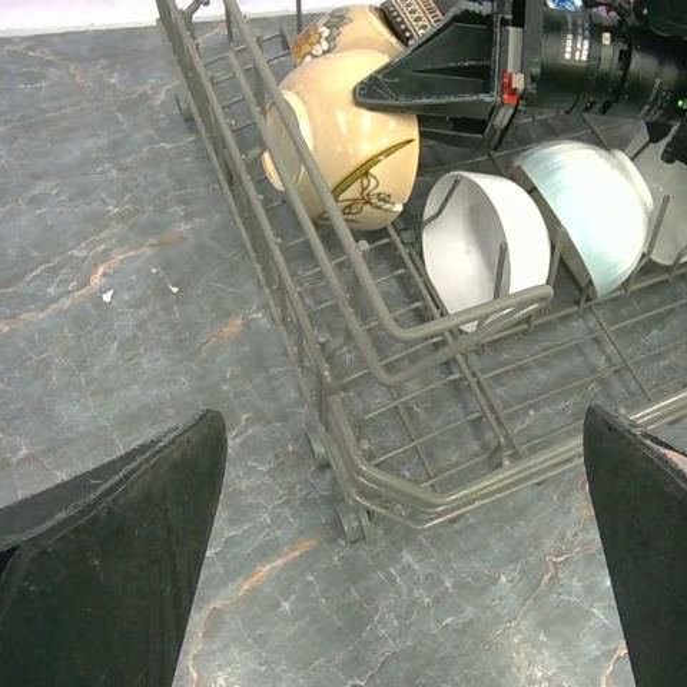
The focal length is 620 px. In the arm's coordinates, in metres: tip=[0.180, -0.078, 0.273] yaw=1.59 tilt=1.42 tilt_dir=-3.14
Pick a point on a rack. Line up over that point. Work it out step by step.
Rack: pixel (444, 407)
Going straight down, the gripper lands at: (360, 597)
Error right in the picture ≈ 0.056 m
Error up in the picture ≈ 0.130 m
Picture right, in the arm's axes = (cos(yaw), sin(yaw)) = (cos(1.59), sin(1.59)) = (-0.019, 1.000)
Picture up, in the arm's axes = (-sin(yaw), cos(yaw)) = (-1.000, -0.019)
Move = error right × picture right + error up × picture up = 0.056 × (-0.019, 1.000) + 0.130 × (-1.000, -0.019) = (-0.131, 0.054) m
New position = tip + move = (0.180, -0.078) + (-0.131, 0.054) = (0.049, -0.024) m
Length of the move = √((-0.131)² + 0.054²) = 0.142 m
Lined up before the move (within 0.02 m)? 0.142 ≥ 0.02, so no
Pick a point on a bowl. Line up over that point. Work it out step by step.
Bowl: pixel (478, 215)
Going straight down, the gripper lands at: (360, 597)
Error right in the picture ≈ 0.066 m
Error up in the picture ≈ 0.224 m
Picture right, in the arm's axes = (cos(yaw), sin(yaw)) = (cos(1.59), sin(1.59)) = (-0.019, 1.000)
Picture up, in the arm's axes = (-sin(yaw), cos(yaw)) = (-1.000, -0.019)
Move = error right × picture right + error up × picture up = 0.066 × (-0.019, 1.000) + 0.224 × (-1.000, -0.019) = (-0.225, 0.062) m
New position = tip + move = (0.180, -0.078) + (-0.225, 0.062) = (-0.045, -0.016) m
Length of the move = √((-0.225)² + 0.062²) = 0.233 m
Lined up before the move (within 0.02 m)? 0.233 ≥ 0.02, so no
